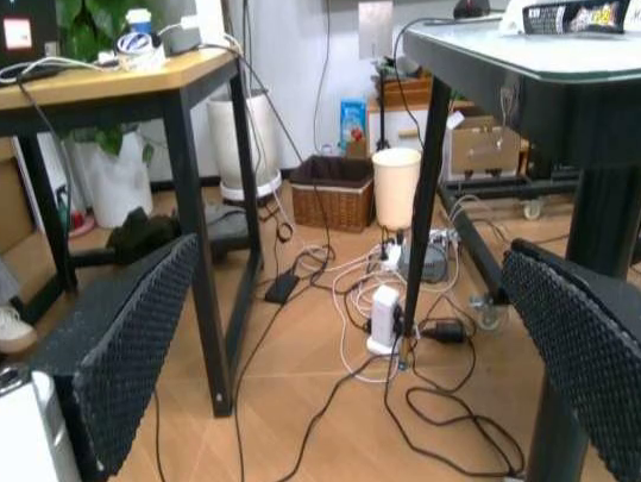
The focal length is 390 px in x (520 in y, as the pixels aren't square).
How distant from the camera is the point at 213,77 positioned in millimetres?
1110

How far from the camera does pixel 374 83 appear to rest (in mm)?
2292

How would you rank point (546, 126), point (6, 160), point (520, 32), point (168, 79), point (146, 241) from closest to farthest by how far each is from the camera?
point (546, 126) → point (520, 32) → point (168, 79) → point (146, 241) → point (6, 160)

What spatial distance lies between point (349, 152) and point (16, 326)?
1.738 meters

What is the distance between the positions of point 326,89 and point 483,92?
2279 millimetres

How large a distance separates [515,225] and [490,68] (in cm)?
173.0

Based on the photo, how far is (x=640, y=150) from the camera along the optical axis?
23.8cm

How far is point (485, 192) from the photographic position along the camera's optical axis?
73.81 inches

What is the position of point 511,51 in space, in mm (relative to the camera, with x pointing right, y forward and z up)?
(166, 331, 123)

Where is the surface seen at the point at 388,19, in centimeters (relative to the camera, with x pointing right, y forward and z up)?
(34.2, 193.7, 83.5)

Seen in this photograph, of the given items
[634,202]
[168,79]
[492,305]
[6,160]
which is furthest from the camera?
[6,160]

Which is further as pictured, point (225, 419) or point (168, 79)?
point (225, 419)

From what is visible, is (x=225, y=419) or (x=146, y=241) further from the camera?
(x=146, y=241)

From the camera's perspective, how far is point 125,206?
2.295m

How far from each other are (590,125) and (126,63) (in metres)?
0.983

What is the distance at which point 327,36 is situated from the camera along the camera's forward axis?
2.435 m

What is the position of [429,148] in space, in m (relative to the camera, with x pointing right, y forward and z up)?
(0.265, 0.929, 0.168)

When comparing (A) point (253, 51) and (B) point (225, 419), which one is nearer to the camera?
(B) point (225, 419)

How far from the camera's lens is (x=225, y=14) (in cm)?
218.9

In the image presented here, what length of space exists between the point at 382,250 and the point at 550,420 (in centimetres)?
131.4

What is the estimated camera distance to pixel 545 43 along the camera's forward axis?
1.108 feet

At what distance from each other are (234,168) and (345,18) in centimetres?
98.3

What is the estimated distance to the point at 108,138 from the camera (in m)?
2.093
